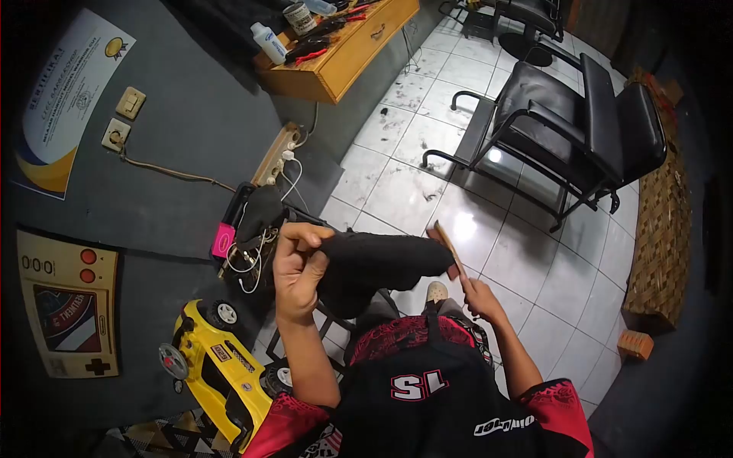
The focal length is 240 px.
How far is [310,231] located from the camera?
0.699ft

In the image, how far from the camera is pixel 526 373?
29.0cm

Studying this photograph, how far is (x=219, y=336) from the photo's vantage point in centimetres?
69.9

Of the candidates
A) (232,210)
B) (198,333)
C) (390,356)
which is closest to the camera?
(390,356)

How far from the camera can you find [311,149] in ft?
3.91

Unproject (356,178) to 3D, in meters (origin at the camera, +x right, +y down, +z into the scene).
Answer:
(-0.037, -0.358, 1.465)

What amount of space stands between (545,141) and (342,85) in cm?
75.4

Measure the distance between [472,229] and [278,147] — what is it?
3.525 feet

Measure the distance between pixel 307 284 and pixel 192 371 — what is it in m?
1.01

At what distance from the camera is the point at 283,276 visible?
0.23 metres

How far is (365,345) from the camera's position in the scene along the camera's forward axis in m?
0.49

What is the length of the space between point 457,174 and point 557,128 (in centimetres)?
77.2

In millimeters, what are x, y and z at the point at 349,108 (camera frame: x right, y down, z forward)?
(-79, -786, 1313)

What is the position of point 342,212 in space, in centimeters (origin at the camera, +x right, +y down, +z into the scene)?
(-12.1, -13.9, 148.2)

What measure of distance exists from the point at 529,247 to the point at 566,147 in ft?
2.10

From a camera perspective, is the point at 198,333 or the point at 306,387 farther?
the point at 198,333

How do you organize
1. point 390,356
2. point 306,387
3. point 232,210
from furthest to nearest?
point 232,210
point 390,356
point 306,387

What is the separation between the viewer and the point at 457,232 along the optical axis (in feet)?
4.05

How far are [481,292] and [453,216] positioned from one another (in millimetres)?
874

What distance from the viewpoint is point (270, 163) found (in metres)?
0.92

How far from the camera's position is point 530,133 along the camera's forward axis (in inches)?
24.24
